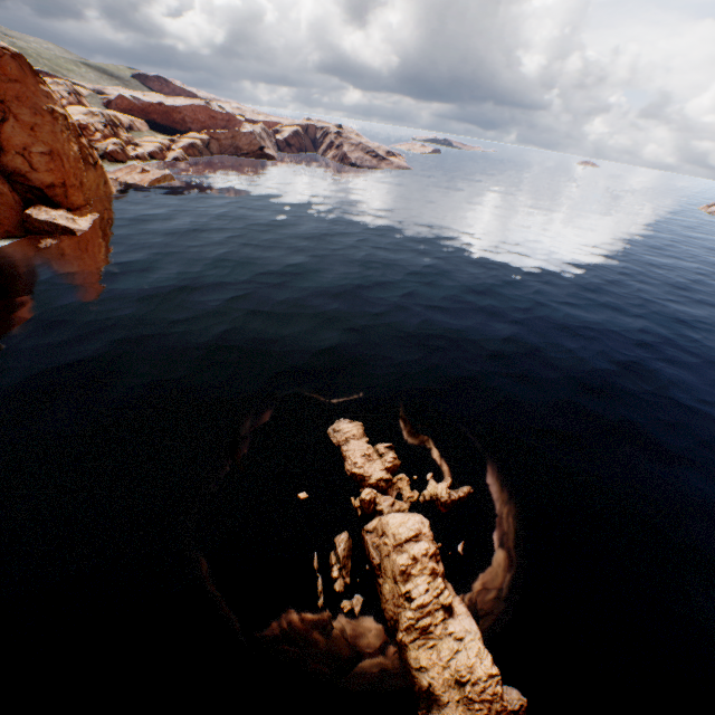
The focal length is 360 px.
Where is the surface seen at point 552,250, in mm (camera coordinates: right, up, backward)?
(37524, 20536, -68812)

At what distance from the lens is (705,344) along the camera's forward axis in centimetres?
4322

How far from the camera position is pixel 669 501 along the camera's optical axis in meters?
23.4

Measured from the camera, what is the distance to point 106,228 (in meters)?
50.1

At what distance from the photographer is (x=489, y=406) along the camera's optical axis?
28969mm

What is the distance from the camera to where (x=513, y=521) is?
68.3 feet

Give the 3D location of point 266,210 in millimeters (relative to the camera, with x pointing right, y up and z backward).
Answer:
(-17144, 27661, -67312)

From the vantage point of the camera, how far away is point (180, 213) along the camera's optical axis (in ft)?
195

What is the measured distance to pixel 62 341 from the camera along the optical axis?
29.0m

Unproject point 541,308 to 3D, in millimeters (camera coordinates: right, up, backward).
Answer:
(23615, 6245, -45938)

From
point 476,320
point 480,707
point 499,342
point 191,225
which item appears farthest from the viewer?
point 191,225

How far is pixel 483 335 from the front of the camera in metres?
38.3

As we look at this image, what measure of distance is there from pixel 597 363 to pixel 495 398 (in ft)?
48.3

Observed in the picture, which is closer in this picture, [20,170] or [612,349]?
[612,349]

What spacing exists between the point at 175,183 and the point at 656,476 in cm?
8978

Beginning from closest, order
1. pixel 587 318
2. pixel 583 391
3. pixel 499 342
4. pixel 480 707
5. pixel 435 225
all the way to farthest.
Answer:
pixel 480 707, pixel 583 391, pixel 499 342, pixel 587 318, pixel 435 225

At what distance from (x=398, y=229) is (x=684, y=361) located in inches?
1852

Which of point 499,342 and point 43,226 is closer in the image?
point 499,342

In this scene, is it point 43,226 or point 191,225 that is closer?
point 43,226

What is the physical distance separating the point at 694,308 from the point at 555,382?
3841 cm

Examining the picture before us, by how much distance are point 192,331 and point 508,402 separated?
28.3 meters

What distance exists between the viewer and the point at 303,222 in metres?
63.8

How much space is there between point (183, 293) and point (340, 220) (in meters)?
38.5
